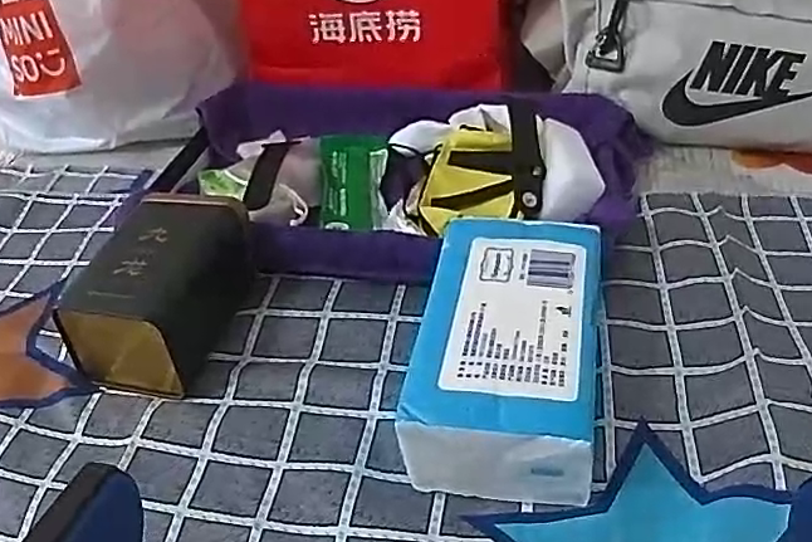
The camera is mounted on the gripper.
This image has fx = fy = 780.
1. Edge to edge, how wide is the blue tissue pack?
Close to 0.089 m.
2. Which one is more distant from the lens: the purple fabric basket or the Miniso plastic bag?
The purple fabric basket, I'd say.
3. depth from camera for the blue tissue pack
Somewhere near 0.342 m.
